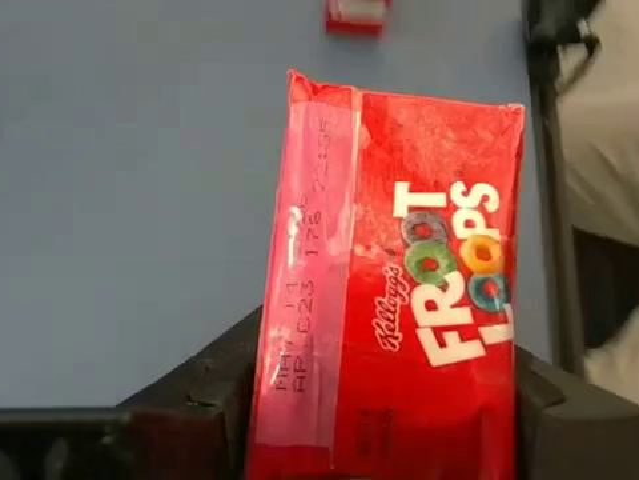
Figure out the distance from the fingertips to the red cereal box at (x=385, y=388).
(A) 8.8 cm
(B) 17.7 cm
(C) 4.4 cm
(C) 4.4 cm

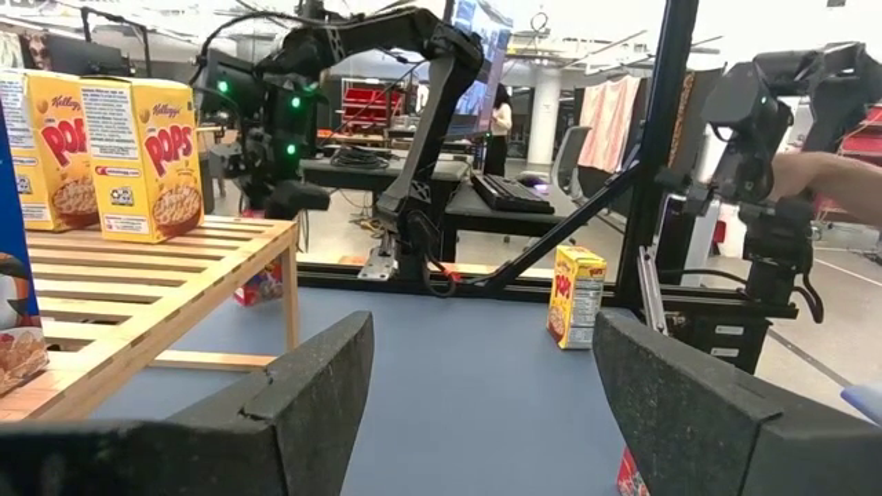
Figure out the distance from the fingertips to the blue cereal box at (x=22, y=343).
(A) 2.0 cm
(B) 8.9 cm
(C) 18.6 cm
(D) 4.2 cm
(C) 18.6 cm

